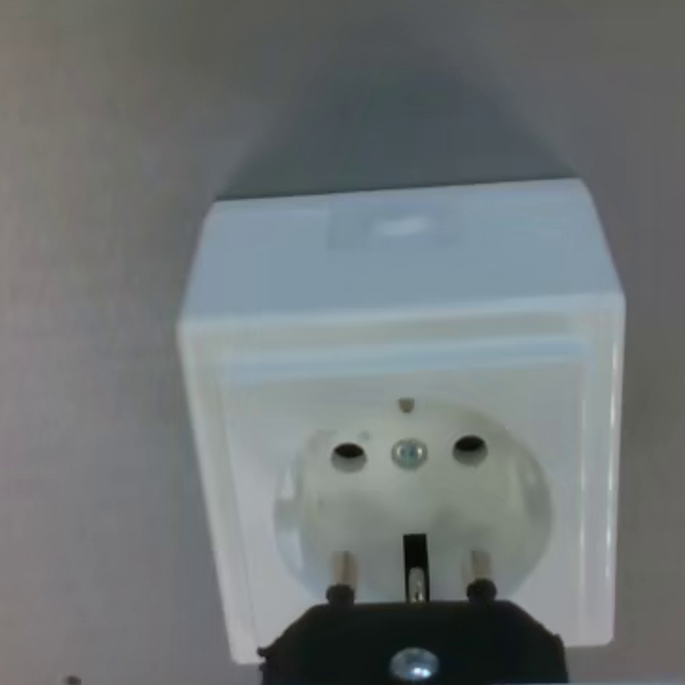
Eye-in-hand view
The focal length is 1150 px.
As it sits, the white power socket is 51 mm tall.
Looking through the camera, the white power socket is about 153 mm away.
